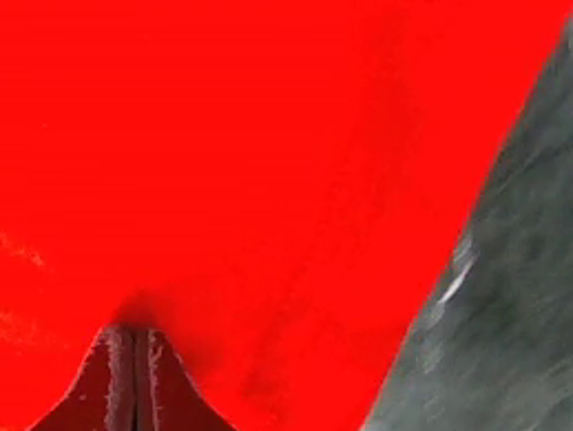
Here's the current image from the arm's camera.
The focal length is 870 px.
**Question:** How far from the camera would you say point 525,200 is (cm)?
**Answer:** 14.1

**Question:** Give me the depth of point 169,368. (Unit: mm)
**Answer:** 125

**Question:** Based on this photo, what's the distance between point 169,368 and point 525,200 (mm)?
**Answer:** 61

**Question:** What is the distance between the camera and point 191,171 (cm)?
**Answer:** 13.4

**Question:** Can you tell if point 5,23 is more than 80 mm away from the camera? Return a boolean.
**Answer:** True

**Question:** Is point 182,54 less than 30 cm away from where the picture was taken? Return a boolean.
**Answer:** True

